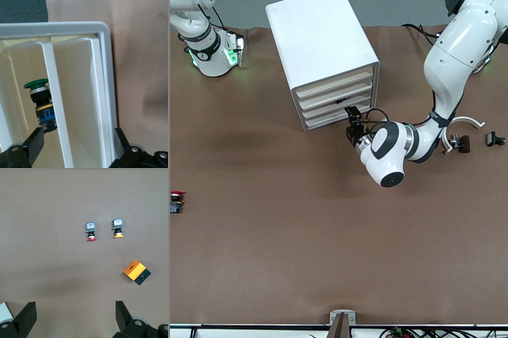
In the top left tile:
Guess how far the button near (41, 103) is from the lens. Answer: Approximately 197 mm.
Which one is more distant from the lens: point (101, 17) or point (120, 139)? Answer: Point (101, 17).
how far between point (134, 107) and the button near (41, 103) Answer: Approximately 131 mm.
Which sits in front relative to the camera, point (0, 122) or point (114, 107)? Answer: Point (0, 122).
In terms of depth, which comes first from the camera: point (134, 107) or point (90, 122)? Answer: Point (134, 107).
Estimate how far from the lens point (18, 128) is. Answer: Approximately 223 mm.
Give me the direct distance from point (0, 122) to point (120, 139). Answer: Approximately 130 mm.
